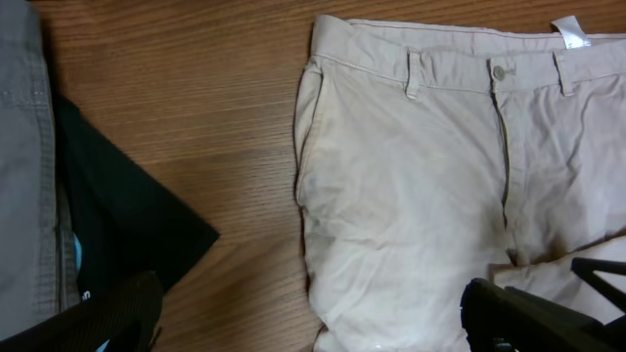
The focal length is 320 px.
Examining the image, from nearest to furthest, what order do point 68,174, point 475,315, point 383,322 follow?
1. point 475,315
2. point 68,174
3. point 383,322

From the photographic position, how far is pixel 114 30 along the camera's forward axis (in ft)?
1.010

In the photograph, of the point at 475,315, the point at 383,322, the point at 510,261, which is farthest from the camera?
the point at 510,261

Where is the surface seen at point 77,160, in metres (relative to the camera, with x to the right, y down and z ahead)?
(-0.214, -0.015, 0.284)

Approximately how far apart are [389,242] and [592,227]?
0.855 ft

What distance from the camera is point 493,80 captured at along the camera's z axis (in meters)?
0.371

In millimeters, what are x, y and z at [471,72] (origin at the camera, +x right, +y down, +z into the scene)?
(183, -121, 367)

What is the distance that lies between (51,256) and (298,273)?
0.209 m

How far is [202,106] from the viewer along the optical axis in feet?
1.043

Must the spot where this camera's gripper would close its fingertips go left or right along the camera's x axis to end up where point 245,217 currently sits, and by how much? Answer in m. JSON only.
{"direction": "left", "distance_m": 0.068}

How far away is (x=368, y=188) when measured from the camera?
1.117 ft

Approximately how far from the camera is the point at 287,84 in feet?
1.092

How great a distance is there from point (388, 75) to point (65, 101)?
0.323 metres

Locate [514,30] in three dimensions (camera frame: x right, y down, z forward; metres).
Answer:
(0.241, -0.176, 0.379)

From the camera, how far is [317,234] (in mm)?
327

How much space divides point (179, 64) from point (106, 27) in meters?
0.076

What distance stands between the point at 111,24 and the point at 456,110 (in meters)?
0.372

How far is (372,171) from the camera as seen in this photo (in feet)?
1.123

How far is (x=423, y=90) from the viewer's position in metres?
0.356

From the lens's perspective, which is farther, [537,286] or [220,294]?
[537,286]

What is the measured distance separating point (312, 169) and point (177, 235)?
0.147m

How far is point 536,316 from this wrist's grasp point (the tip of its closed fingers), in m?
0.056

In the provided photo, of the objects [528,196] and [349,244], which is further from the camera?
[528,196]

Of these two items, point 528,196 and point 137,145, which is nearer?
point 137,145

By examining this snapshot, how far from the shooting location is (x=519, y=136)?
0.372 meters

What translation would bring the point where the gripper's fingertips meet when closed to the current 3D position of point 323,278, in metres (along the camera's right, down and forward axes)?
(0.010, 0.070, 0.231)

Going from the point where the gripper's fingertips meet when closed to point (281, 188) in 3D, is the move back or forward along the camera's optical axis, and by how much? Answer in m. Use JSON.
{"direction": "forward", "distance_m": 0.231}
